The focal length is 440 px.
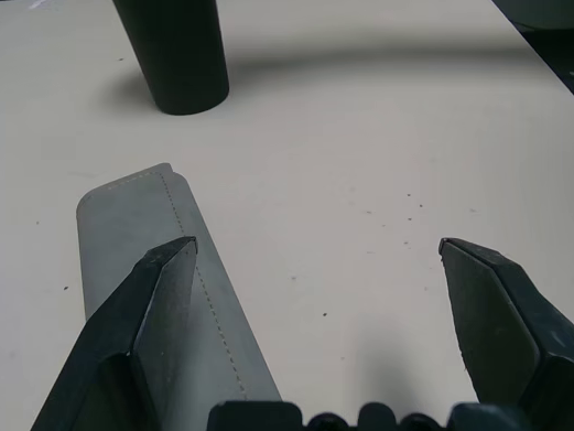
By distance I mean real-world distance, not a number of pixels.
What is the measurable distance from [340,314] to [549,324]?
0.107 metres

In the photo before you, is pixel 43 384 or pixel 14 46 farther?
pixel 14 46

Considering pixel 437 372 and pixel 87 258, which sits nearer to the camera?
pixel 437 372

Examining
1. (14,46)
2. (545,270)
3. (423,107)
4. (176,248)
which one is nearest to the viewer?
(176,248)

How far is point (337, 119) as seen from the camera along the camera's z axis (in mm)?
303

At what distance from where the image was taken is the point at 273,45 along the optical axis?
1.364 feet

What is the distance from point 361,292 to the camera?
0.191m

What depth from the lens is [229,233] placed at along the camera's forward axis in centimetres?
22.9

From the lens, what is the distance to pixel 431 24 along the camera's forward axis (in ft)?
1.354

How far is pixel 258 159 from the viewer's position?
278mm

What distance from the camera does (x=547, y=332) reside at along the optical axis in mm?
80

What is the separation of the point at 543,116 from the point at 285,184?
0.173m

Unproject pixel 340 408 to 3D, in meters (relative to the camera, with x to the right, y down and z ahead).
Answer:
(0.020, 0.070, 0.154)

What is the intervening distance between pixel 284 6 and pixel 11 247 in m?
0.399

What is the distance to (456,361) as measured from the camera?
0.533 feet

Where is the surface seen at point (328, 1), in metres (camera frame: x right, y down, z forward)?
(0.048, -0.244, 0.495)

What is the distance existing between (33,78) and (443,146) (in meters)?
0.385

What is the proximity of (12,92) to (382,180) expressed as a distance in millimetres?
358

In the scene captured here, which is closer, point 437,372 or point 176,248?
point 176,248

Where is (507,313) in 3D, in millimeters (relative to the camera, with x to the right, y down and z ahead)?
(44, 20, 86)

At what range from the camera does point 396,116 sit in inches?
11.74

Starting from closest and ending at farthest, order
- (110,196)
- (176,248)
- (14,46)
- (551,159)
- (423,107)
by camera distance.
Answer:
(176,248)
(110,196)
(551,159)
(423,107)
(14,46)

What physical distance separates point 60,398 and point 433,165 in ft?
0.755
